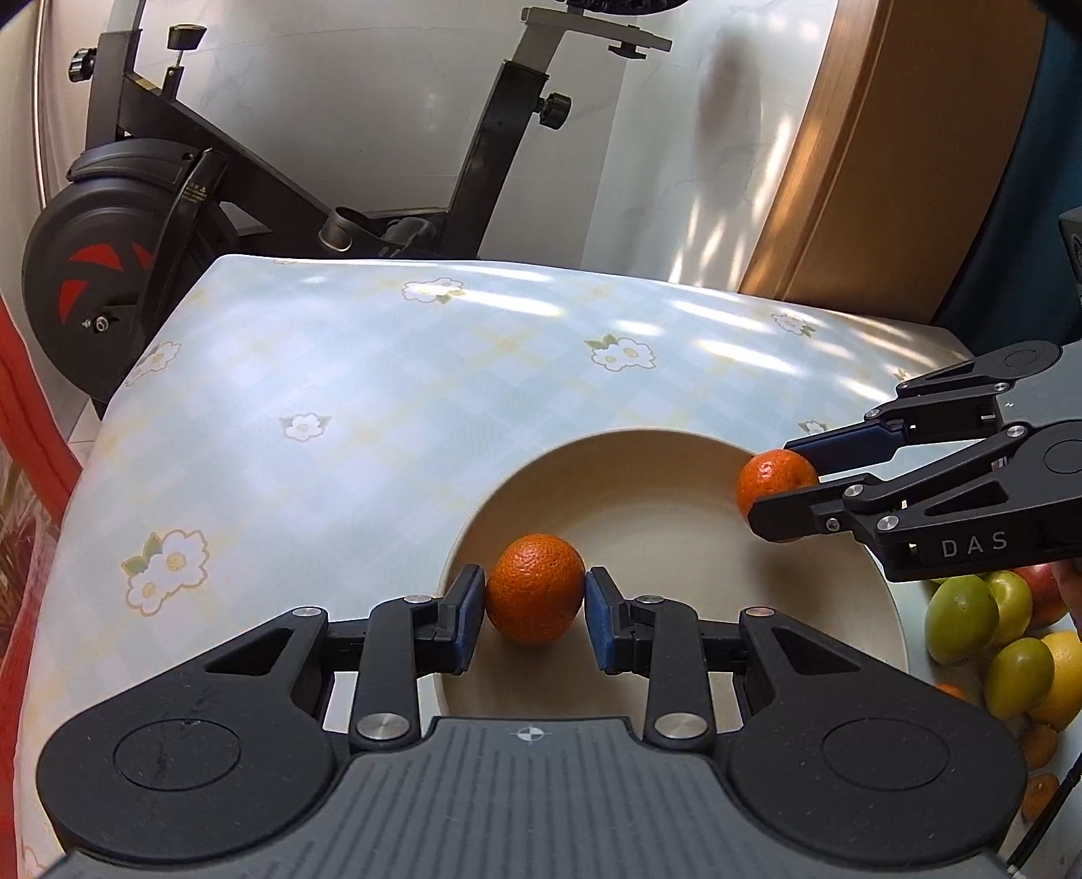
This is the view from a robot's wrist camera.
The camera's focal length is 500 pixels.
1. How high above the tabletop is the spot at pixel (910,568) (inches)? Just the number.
3.5
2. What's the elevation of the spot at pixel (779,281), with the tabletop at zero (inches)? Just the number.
0.0
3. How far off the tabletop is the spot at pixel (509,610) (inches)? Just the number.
1.7
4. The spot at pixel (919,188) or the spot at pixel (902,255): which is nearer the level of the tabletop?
spot at pixel (902,255)
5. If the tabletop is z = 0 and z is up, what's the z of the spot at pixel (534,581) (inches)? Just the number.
2.0
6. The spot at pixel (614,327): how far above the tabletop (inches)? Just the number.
0.0
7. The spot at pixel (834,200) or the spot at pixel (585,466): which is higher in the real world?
spot at pixel (834,200)
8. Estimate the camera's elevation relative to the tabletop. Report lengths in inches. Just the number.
6.9
